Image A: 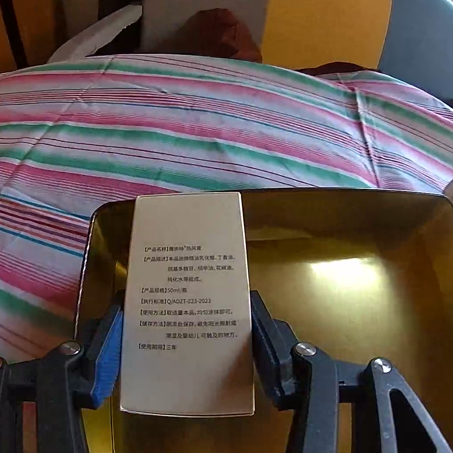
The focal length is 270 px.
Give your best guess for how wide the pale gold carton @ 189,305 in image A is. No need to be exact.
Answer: 0.05 meters
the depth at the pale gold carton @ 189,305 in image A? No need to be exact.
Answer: 0.10 meters
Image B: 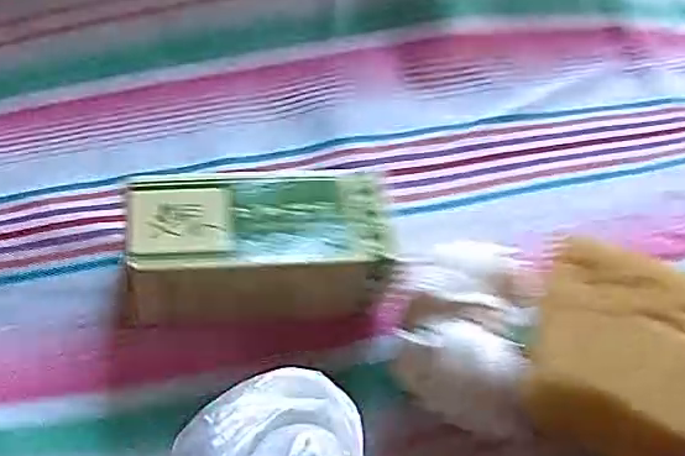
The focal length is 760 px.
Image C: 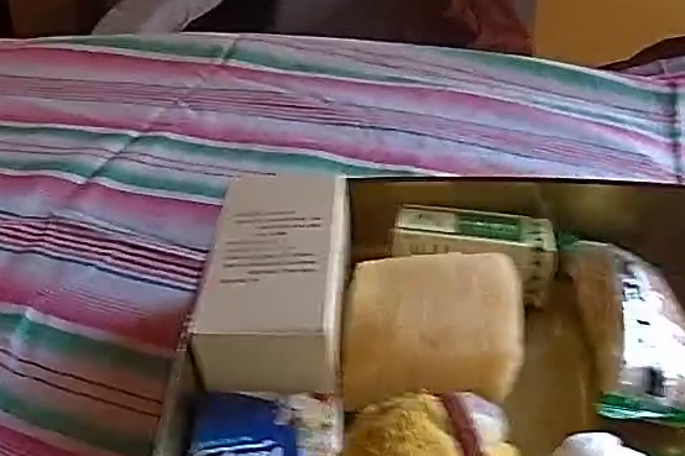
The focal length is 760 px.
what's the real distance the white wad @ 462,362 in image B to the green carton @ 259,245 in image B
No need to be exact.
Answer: 0.06 meters
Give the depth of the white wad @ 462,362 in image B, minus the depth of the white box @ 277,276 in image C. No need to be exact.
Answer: -0.09 meters
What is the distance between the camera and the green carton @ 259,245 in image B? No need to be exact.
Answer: 0.19 meters
